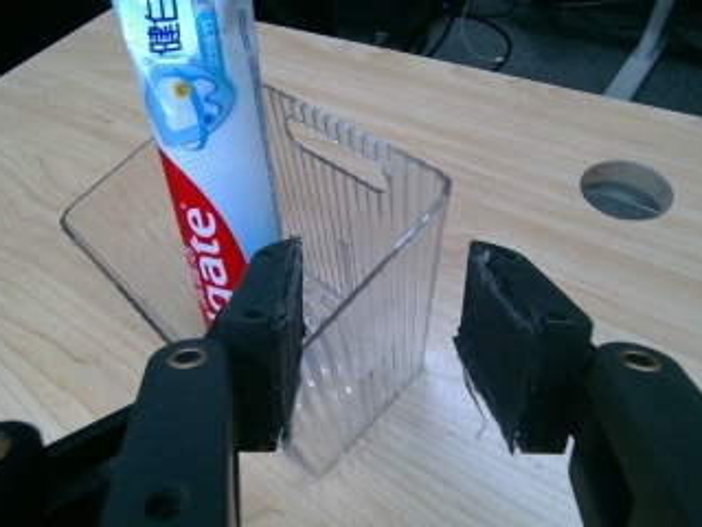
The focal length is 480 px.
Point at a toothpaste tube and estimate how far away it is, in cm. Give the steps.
Location: (189, 38)
Endpoints: (163, 162), (264, 133)
Size in the image = sqrt((264 - 163)^2 + (162 - 133)^2) = 105 px
True size: about 3.6 cm
Depth = focal length * true size / size in the image = 480 * 3.6 / 105 = 16.5 cm
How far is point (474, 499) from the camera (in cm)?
19.3
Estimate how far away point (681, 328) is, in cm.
22.5
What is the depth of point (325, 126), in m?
0.17
